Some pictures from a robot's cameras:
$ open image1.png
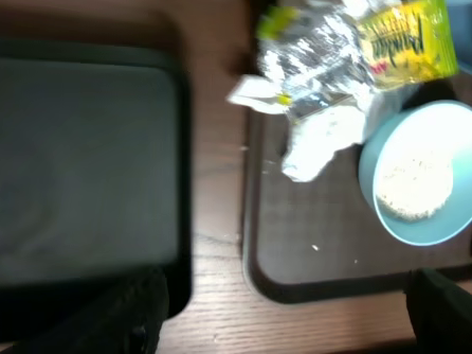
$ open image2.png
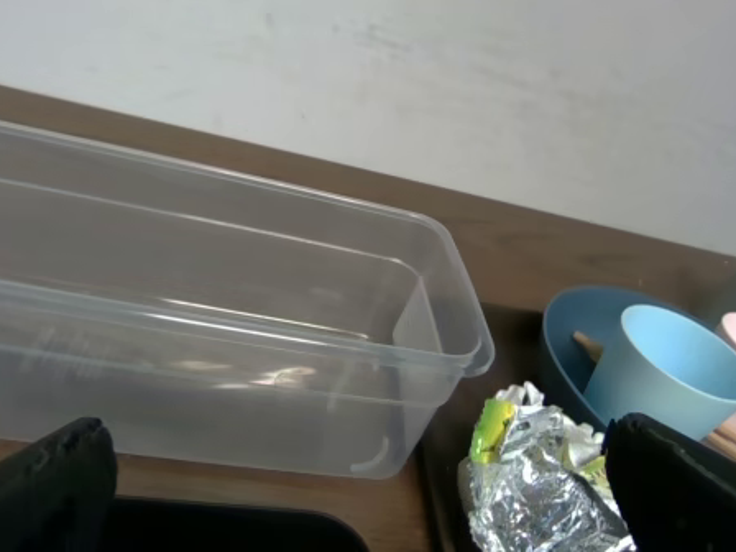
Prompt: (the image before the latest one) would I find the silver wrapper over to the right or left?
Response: right

